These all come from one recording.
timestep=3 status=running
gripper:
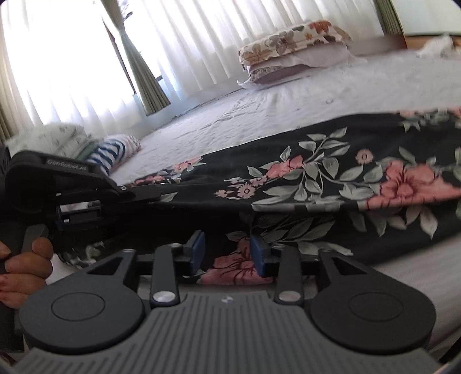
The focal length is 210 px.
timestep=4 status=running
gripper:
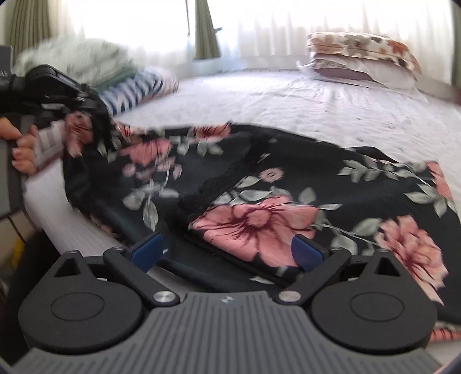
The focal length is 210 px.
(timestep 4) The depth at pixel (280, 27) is 1.331 m.
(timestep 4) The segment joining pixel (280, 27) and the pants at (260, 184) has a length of 1.679 m.
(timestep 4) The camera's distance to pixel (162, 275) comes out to 0.157 m.
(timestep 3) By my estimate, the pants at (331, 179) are 0.197 m from the camera.
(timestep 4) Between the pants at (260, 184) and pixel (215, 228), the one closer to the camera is pixel (215, 228).
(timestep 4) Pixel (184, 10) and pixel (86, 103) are 1.844 m apart.
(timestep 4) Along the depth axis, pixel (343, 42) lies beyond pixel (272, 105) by 0.328 m.
